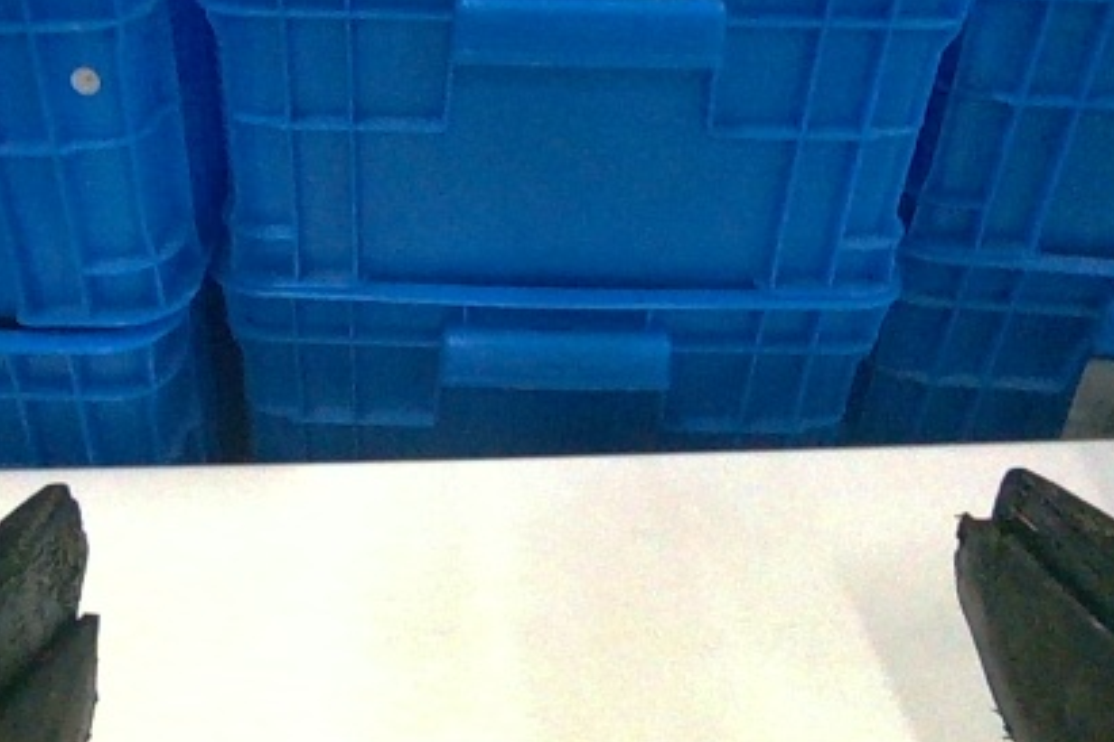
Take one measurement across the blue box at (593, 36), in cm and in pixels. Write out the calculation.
True size ~ 29.2 cm
Endpoints: (218, 36), (952, 36)
Apparent size = 952 - 218 = 734 px
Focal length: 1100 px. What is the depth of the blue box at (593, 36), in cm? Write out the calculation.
Distance from the camera = focal length * true size / apparent size = 1100 * 29.2 / 734 = 43.8 cm
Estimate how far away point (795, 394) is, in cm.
52.3
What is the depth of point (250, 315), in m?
0.502
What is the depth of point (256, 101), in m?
0.449
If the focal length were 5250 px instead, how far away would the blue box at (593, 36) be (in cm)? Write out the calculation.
Distance from the camera = focal length * true size / apparent size = 5250 * 29.2 / 734 = 208.9 cm
